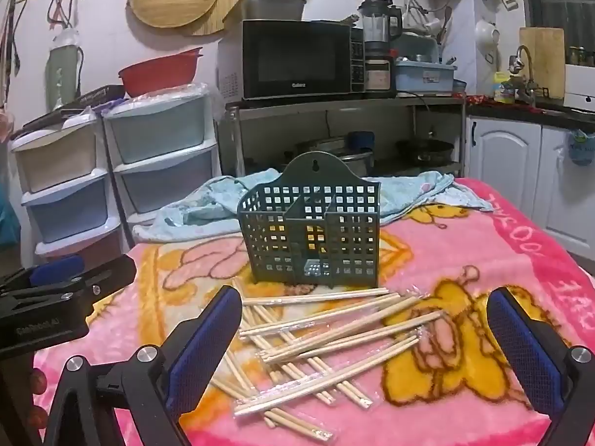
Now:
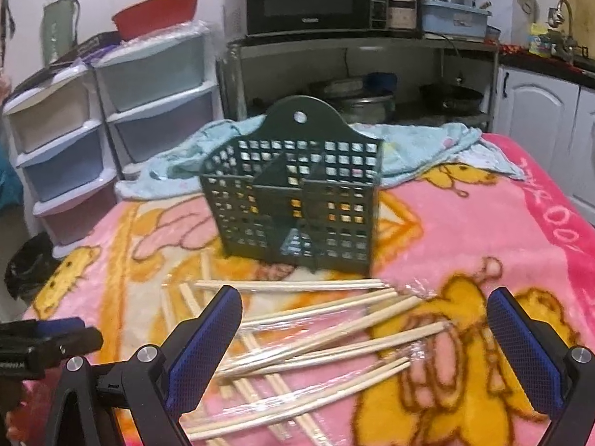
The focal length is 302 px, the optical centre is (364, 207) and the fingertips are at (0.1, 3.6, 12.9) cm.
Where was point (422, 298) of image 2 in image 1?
[420, 297]
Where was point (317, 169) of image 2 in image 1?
[330, 208]
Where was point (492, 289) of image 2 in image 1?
[476, 289]
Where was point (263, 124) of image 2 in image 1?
[283, 173]
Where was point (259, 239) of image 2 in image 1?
[286, 264]
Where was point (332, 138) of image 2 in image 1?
[340, 183]
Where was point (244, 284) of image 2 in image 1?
[275, 299]
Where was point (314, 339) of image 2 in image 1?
[340, 330]
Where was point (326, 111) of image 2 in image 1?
[334, 161]
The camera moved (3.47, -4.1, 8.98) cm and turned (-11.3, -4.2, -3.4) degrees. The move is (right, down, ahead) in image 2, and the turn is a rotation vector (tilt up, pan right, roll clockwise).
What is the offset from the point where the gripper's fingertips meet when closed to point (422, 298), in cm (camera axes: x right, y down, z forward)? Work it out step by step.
Same point in image 1: (420, 297)
Lens distortion: small
Without the rotation = (420, 297) rotated by (11.3, 4.2, 3.4) degrees = (437, 240)
Shift in y = 240 - 298 = -58 px
Pixels from centre = 240 - 207 = 33 px
Depth = (focal length * move down - pixels from centre * move ahead) / shift = (302 * (-4.1) - 33 * 8.98) / (-58) = (-1238.2 - 296.34) / (-58) = -1534.54 / (-58) = 26.5 cm
Right of the camera ~ 5.3 cm
Down from the camera ~ 8.4 cm
Offset = (right, down, depth) - fingertips = (5.3, 8.4, 26.5) - (0.1, 3.6, 12.9) = (5.2, 4.8, 13.6) cm
Is that point where the fingertips would close? no
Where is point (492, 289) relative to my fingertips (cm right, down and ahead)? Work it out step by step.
Same point in image 1: (476, 289)
Lens distortion: noticeable, but triangulation still works here
Without the rotation = (476, 289) rotated by (11.3, 4.2, 3.4) degrees = (494, 236)
Shift in y = 236 - 289 = -53 px
Pixels from centre = 236 - 207 = 29 px
Depth = (focal length * move down - pixels from centre * move ahead) / shift = (302 * (-4.1) - 29 * 8.98) / (-53) = (-1238.2 - 260.42) / (-53) = -1498.62 / (-53) = 28.3 cm
Right of the camera ~ 13.1 cm
Down from the camera ~ 8.5 cm
Offset = (right, down, depth) - fingertips = (13.1, 8.5, 28.3) - (0.1, 3.6, 12.9) = (13.0, 4.9, 15.4) cm
Is that point where the fingertips would close? no
